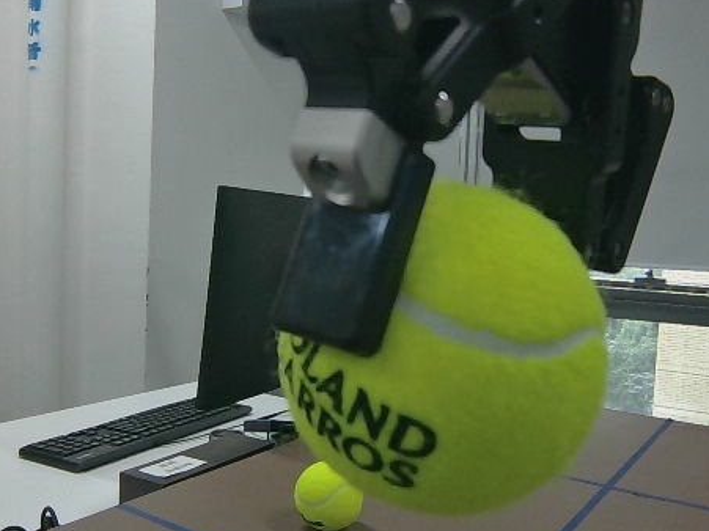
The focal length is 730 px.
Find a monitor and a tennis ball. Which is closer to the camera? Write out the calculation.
Monitor: at (255, 220), depth ≈ 108.6 cm
Tennis ball: at (475, 402), depth ≈ 13.5 cm
Compare the depths: 13.5 < 108.6
Closer: tennis ball
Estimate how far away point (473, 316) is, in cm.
13.5
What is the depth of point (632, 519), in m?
0.785
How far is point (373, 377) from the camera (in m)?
0.138
